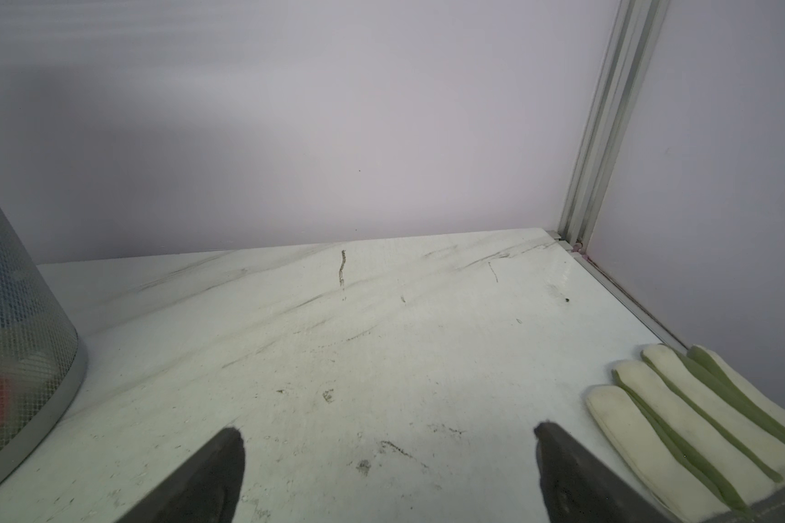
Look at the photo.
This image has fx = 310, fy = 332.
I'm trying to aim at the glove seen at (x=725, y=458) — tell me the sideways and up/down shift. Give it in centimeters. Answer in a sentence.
It needs 19.6 cm right and 8.5 cm down.

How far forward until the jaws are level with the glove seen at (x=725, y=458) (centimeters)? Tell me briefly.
Close to 4.7 cm.

